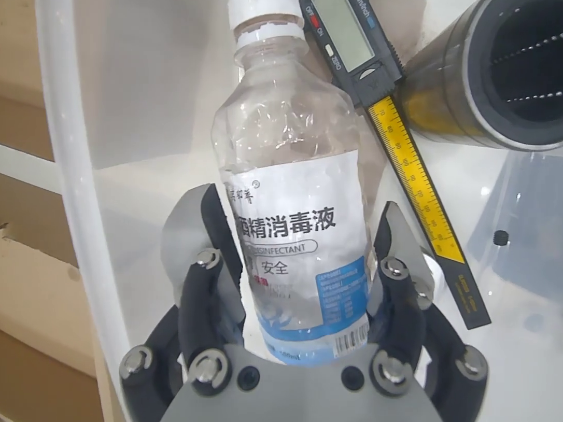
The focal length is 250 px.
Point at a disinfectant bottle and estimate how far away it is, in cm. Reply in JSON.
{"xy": [284, 124], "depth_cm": 8.6}
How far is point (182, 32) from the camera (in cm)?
14.2
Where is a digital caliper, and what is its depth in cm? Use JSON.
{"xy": [367, 88], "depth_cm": 12.1}
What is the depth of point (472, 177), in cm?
14.0
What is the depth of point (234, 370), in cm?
6.0
